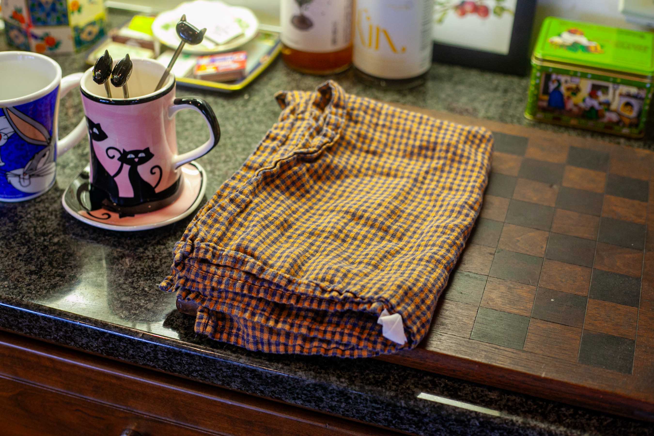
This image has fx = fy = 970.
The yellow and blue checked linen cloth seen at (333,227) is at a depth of 31.7 in.
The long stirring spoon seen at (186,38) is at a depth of 32.7 in.
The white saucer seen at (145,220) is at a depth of 34.2 in.
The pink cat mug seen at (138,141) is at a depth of 32.3 in.
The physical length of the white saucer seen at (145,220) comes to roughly 4.8 in.
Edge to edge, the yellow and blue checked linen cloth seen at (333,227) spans 9.2 in.
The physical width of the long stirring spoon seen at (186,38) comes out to 0.9 in.
